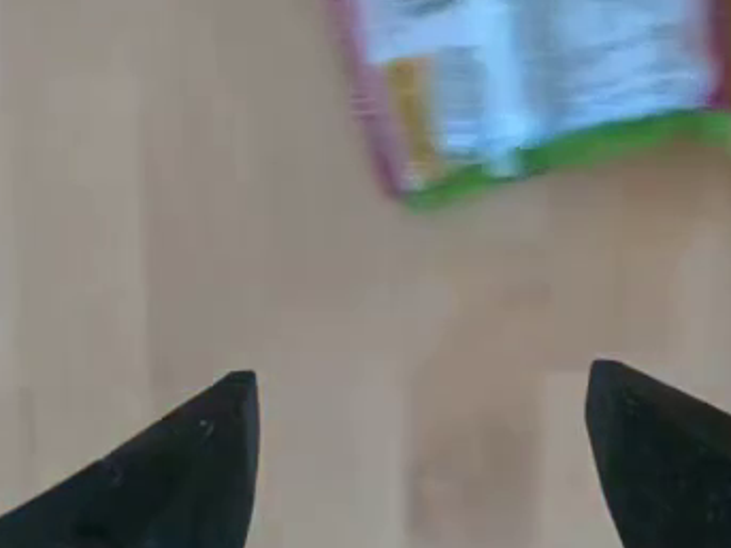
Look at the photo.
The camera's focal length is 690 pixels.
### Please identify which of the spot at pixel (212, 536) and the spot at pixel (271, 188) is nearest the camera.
The spot at pixel (212, 536).

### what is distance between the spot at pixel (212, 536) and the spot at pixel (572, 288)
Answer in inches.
Approximately 6.8 inches.

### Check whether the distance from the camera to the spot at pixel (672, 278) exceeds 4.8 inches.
Yes.

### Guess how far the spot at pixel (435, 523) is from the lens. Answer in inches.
Approximately 9.4 inches.

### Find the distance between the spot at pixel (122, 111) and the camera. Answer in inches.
Approximately 9.1 inches.

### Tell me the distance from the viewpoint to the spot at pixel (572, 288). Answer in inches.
Approximately 9.1 inches.

